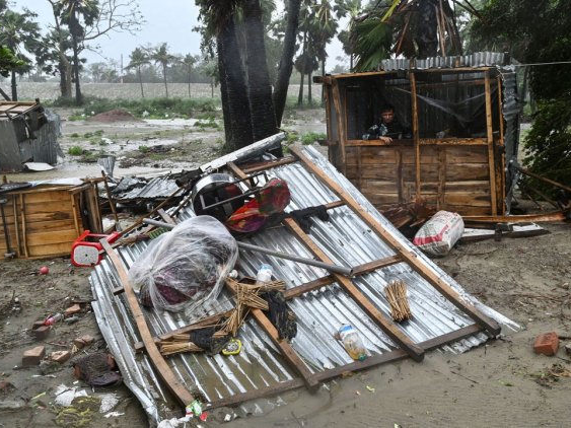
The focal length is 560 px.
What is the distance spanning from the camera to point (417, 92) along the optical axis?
843cm

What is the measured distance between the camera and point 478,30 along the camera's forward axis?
10955mm

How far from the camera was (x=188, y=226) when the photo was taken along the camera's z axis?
197 inches

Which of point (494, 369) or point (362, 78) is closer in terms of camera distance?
point (494, 369)

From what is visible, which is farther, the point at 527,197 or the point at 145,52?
the point at 145,52

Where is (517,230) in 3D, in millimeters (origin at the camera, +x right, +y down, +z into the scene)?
(2930, 211, 6856)

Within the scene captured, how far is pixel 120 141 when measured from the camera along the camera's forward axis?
23112 mm

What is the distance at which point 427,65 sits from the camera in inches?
276

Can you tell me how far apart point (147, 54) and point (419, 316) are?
5849 cm

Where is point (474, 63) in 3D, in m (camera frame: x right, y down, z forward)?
(2.35, -1.88, 6.81)

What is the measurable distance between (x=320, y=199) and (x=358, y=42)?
4.03 meters

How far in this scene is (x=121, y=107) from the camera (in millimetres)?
39397

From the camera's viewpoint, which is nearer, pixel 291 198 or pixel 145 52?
pixel 291 198

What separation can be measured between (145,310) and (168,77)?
72064mm

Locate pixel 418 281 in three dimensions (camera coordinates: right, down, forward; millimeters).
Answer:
(1151, 584, 4759)

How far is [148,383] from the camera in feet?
12.4

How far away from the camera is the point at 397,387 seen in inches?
144

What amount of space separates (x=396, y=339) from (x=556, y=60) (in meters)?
8.35

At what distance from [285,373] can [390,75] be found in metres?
5.14

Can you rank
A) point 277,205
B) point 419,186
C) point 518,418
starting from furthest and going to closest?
point 419,186 > point 277,205 > point 518,418

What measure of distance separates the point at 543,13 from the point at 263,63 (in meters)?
5.20

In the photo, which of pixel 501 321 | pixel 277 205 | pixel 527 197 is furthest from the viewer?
pixel 527 197

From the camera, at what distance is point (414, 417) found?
340cm
